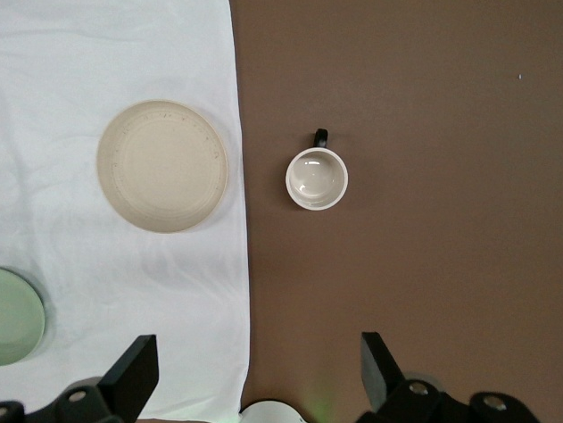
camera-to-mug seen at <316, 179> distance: 23.9 inches
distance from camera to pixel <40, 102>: 23.6 inches
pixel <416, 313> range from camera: 25.6 inches
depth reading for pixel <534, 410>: 26.8 inches
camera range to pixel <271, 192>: 24.4 inches
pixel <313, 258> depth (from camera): 25.1 inches
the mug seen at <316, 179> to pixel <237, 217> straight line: 6.1 inches
